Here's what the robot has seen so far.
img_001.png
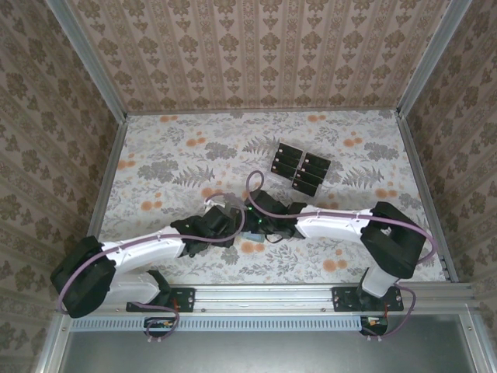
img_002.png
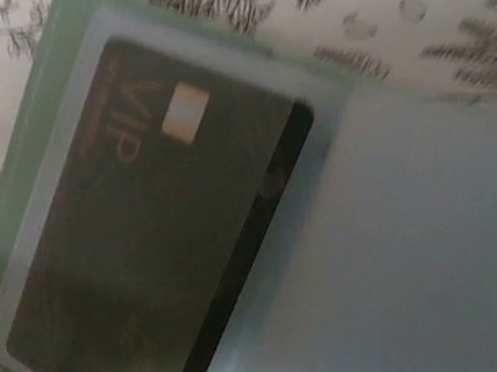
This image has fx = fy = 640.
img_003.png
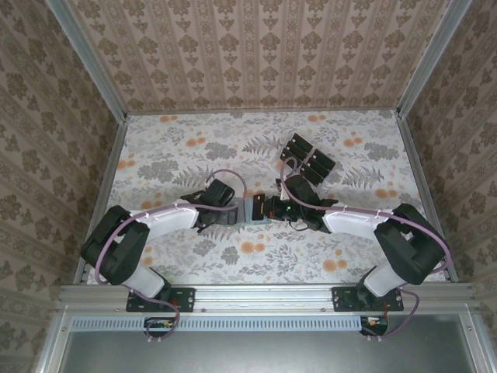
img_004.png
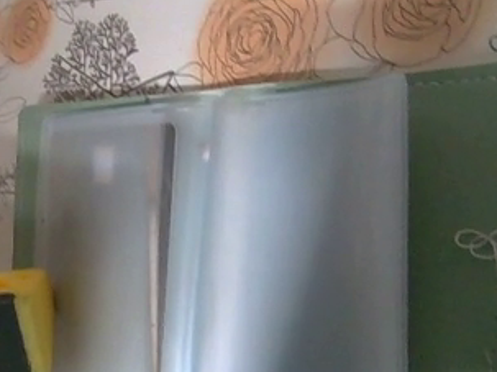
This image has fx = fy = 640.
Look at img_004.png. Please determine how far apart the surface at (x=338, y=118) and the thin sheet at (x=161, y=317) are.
Best guess: 7.0 cm.
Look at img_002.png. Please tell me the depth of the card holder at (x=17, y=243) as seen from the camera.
About 16.3 cm.
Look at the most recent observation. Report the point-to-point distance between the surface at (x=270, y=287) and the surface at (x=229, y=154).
3.3 cm or so.
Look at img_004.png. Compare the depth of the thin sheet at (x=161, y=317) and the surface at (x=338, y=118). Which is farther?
The thin sheet at (x=161, y=317) sits farther back.
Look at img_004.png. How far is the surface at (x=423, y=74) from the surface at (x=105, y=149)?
I'd say 9.1 cm.
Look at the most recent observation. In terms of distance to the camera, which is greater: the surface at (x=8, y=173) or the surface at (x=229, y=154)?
That's the surface at (x=8, y=173).
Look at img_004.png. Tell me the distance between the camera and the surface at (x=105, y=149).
Roughly 19.0 cm.
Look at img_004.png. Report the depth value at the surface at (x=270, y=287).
It's roughly 14.7 cm from the lens.
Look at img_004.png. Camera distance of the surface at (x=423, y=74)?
Roughly 14.6 cm from the viewpoint.
